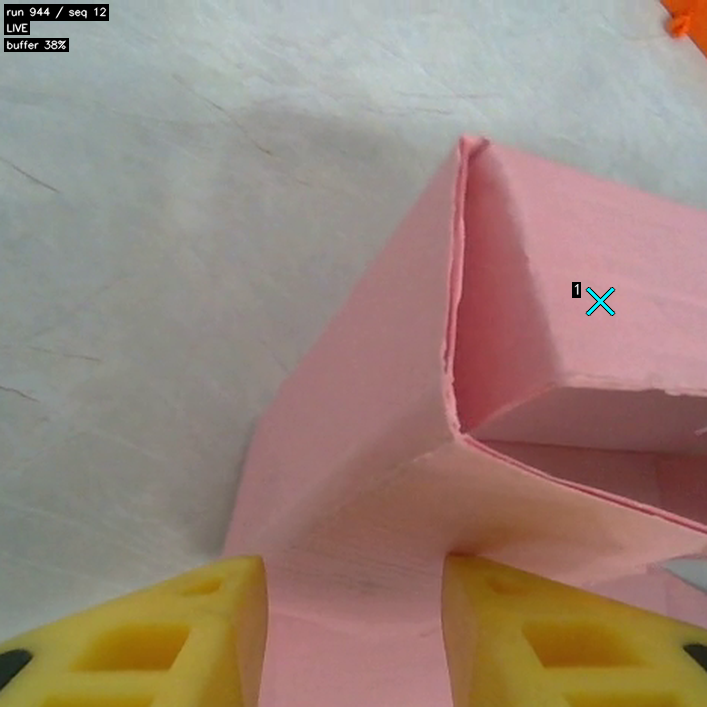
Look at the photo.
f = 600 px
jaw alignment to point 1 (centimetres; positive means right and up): +2.8, +4.9
